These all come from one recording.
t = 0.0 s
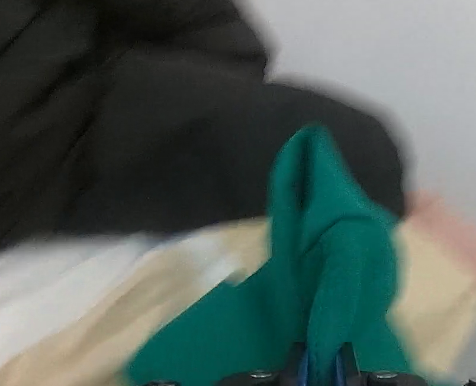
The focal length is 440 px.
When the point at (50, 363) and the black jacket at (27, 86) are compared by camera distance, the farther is the black jacket at (27, 86).
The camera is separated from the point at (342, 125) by 39.3 centimetres.
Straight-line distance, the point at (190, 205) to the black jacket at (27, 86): 14.2 centimetres.
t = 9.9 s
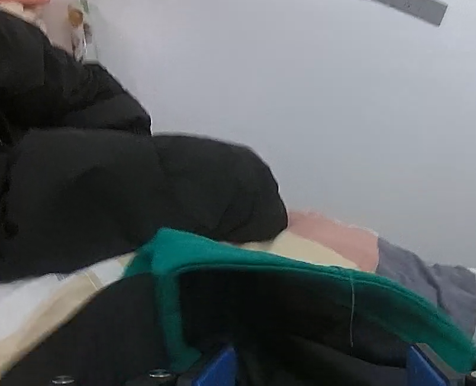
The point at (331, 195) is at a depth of 159.9 centimetres.
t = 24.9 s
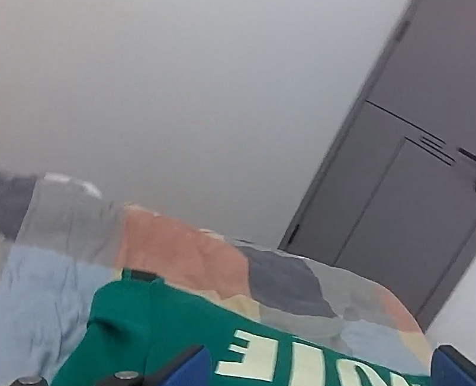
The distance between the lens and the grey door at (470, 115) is 131.6 centimetres.
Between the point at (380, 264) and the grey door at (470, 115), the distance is 62.0 centimetres.
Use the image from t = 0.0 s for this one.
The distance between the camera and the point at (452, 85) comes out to 130.4 centimetres.
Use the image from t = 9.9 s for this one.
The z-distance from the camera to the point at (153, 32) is 163.8 centimetres.
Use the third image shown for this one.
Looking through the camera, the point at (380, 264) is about 149.9 centimetres away.
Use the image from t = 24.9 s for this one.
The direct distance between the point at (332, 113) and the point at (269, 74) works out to 35.4 centimetres.
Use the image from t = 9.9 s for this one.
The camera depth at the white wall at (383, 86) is 146.3 centimetres.
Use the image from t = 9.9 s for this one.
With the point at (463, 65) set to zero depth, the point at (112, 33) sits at 31.7 centimetres.
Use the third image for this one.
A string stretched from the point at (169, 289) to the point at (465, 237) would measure 104.4 centimetres.
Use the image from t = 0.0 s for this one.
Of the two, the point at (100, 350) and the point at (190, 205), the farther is the point at (190, 205).
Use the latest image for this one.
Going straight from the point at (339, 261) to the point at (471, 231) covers 61.6 centimetres.
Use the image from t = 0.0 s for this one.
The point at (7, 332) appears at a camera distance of 20.7 centimetres.
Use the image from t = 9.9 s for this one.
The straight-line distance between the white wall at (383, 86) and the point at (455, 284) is 107.4 centimetres.
